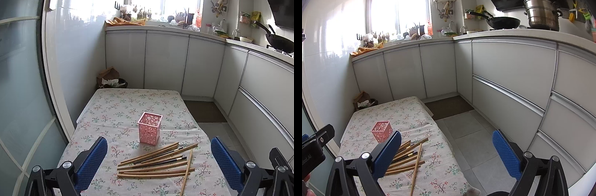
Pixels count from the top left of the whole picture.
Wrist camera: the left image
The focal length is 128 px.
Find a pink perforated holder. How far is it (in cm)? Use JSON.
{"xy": [150, 129], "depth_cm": 44.6}
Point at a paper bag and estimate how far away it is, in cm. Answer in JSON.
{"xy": [111, 73], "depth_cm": 106.7}
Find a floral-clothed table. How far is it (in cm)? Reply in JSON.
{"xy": [110, 112], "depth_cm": 63.4}
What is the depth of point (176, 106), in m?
0.742
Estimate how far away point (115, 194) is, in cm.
28.6
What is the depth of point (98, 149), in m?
0.094
